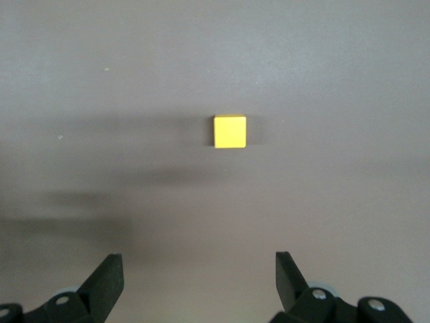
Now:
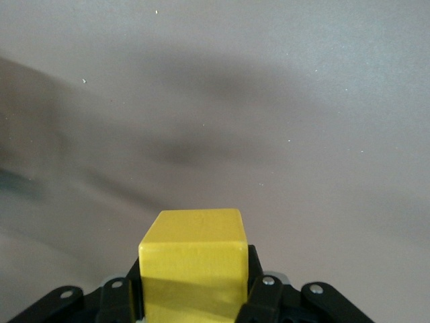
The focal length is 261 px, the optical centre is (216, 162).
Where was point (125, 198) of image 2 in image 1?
[122, 224]
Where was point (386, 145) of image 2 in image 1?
[299, 111]
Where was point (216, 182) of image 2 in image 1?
[192, 181]
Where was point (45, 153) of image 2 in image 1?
[39, 211]
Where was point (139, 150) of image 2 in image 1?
[124, 178]
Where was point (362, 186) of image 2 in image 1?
[295, 145]
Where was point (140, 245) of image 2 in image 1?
moved
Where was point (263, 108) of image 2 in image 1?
[208, 113]
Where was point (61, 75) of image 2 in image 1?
[40, 138]
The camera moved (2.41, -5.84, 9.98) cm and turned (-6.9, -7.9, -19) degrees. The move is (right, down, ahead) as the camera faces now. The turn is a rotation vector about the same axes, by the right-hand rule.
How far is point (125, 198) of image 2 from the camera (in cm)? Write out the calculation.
Match in image 1: (122, 224)
Lens distortion: small
Corrected for the turn = (122, 224) rotated by (6.9, 7.9, 19) degrees = (152, 164)
Parallax in y = 164 - 198 = -34 px
Pixels from centre = 164 - 162 = 2 px
Depth = (focal length * move down - pixels from centre * move ahead) / parallax = (261 * (-5.84) - 2 * 9.98) / (-34) = (-1524.24 - 19.96) / (-34) = -1544.2 / (-34) = 45.4 cm
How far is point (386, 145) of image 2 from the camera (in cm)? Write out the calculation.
Match in image 1: (299, 111)
Lens distortion: small
Corrected for the turn = (299, 111) rotated by (6.9, 7.9, 19) degrees = (362, 113)
Parallax in y = 113 - 145 = -32 px
Pixels from centre = 113 - 162 = -49 px
Depth = (focal length * move down - pixels from centre * move ahead) / parallax = (261 * (-5.84) - (-49) * 9.98) / (-32) = (-1524.24 - (-489.02)) / (-32) = -1035.22 / (-32) = 32.4 cm
